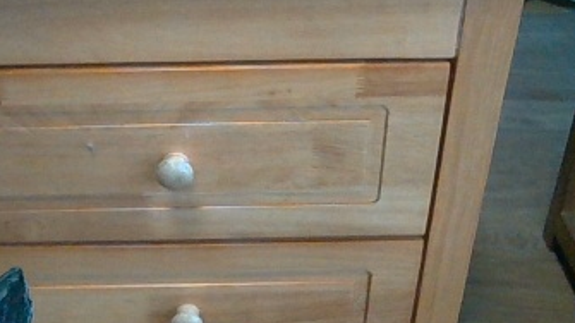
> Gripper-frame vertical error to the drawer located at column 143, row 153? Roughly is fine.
Down 0.18 meters
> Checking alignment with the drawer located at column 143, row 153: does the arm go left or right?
Left
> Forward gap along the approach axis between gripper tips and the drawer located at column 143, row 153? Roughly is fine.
Approx. 0.33 meters
